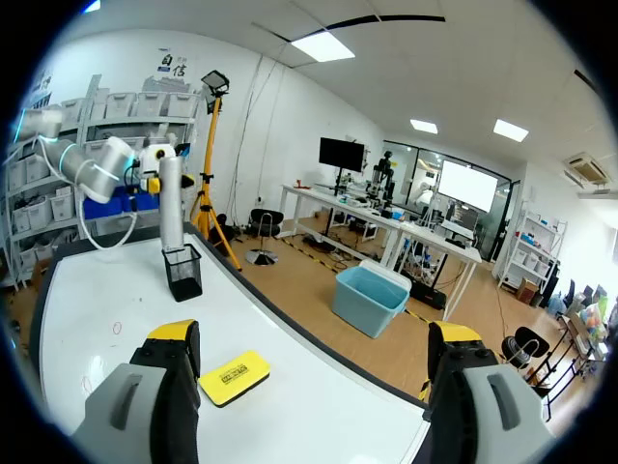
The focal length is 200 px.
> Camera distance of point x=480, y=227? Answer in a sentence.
The distance from the camera to point x=480, y=227 is 4.07 m.
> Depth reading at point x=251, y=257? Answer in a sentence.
Point x=251, y=257 sits 2.16 m from the camera.
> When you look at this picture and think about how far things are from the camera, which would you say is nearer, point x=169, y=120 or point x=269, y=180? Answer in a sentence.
Between point x=169, y=120 and point x=269, y=180, the one closer to the camera is point x=169, y=120.
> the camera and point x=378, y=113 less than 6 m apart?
yes
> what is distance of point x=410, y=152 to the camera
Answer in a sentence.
Seen from the camera, point x=410, y=152 lies at a depth of 4.90 m.
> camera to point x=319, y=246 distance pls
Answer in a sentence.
Relative to the camera, point x=319, y=246 sits at a depth of 2.84 m.
